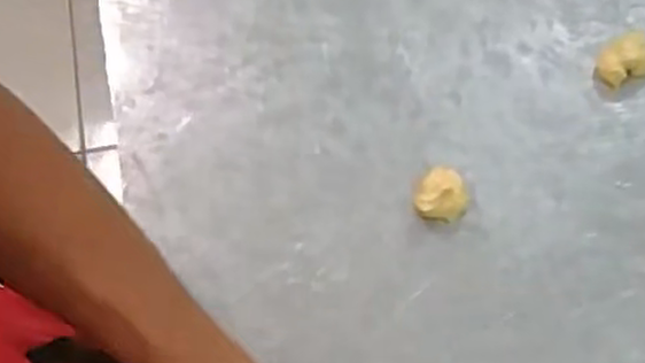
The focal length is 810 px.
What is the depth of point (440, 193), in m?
0.574
